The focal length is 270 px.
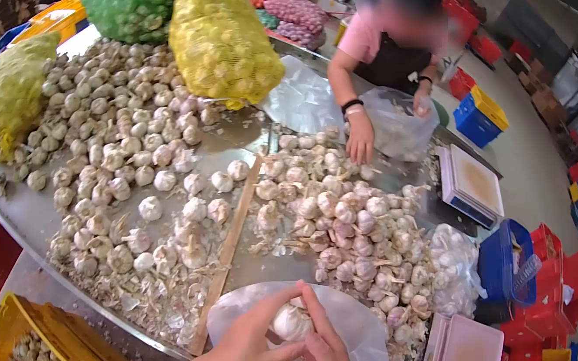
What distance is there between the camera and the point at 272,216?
664mm

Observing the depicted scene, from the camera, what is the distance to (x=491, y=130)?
2453 mm

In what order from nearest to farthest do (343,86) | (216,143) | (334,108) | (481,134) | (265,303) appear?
(265,303) → (216,143) → (343,86) → (334,108) → (481,134)

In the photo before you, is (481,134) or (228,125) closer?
(228,125)

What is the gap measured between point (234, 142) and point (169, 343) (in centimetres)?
59.4

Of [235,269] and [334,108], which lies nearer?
[235,269]

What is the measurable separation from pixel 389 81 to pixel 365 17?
270 mm

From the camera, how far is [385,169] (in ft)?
3.13

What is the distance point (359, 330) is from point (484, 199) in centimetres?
78.5

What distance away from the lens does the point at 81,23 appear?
1.44 meters

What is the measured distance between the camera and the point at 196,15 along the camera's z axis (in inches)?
28.89

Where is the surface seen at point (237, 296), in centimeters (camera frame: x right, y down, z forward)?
(-10.6, 24.4, 52.0)

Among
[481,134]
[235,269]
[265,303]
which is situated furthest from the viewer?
[481,134]

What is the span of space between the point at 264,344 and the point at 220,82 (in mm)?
675

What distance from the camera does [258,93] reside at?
0.78 m

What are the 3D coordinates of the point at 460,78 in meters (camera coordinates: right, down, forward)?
(2.475, -1.508, 3.064)

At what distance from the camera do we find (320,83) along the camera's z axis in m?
1.05

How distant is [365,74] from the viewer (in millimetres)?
970

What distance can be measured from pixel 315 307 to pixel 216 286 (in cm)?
34.6

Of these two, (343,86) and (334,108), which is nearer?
(343,86)

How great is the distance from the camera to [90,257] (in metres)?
0.48

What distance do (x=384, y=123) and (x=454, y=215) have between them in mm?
471

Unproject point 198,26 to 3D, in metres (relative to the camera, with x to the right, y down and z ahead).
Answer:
(-0.265, -0.478, 0.685)
